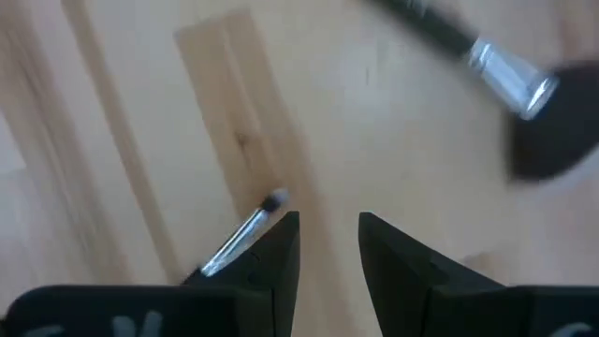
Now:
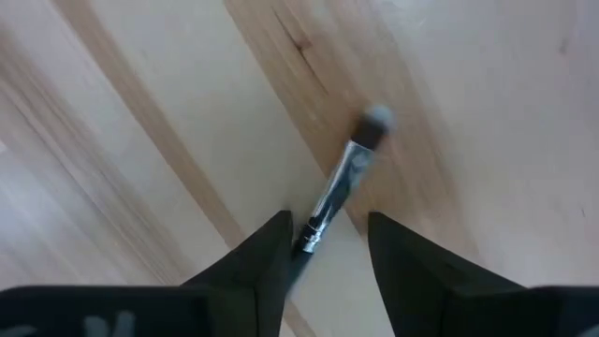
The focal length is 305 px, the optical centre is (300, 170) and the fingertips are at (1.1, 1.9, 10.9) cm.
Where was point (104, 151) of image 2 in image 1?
[95, 184]
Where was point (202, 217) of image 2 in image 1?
[151, 244]
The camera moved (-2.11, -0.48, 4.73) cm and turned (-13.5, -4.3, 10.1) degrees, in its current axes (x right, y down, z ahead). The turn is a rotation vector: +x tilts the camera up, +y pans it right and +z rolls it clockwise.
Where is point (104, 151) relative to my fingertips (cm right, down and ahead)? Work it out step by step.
In image 1: (95, 184)
Lens distortion: small
Without the rotation = (95, 184) rotated by (13.5, 4.3, -10.1) degrees = (125, 145)
Shift in x = 125 - 104 = 21 px
Pixels from centre = 125 - 300 = -175 px
Depth = (focal length * move right - pixels from centre * move ahead) / shift = (305 * (-2.11) - (-175) * 4.73) / 21 = (-643.55 - (-827.75)) / 21 = 184.2 / 21 = 8.8 cm
Right of the camera = (x - centre x) * depth / focal length = (104 - 300) * 8.8 / 305 = -5.7 cm
Down from the camera = (y - centre y) * depth / focal length = (151 - 170) * 8.8 / 305 = -0.5 cm
From the fingertips = (right, down, depth) - fingertips = (-5.7, -0.5, 8.8) - (1.1, 1.9, 10.9) = (-6.8, -2.4, -2.1) cm
Between the fingers? no
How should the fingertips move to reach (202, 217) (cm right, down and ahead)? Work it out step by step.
In image 1: (151, 244)
Lens distortion: small
Without the rotation = (151, 244) rotated by (13.5, 4.3, -10.1) degrees = (191, 191)
Shift in y = 191 - 217 = -26 px
Pixels from centre = 191 - 170 = 21 px
Depth = (focal length * move down - pixels from centre * move ahead) / shift = (305 * (-0.48) - 21 * 4.73) / (-26) = (-146.4 - 99.33) / (-26) = -245.73 / (-26) = 9.5 cm
Right of the camera = (x - centre x) * depth / focal length = (202 - 300) * 9.5 / 305 = -3.1 cm
Down from the camera = (y - centre y) * depth / focal length = (217 - 170) * 9.5 / 305 = 1.5 cm
From the fingertips = (right, down, depth) - fingertips = (-3.1, 1.5, 9.5) - (1.1, 1.9, 10.9) = (-4.2, -0.4, -1.4) cm
Between the fingers? maybe
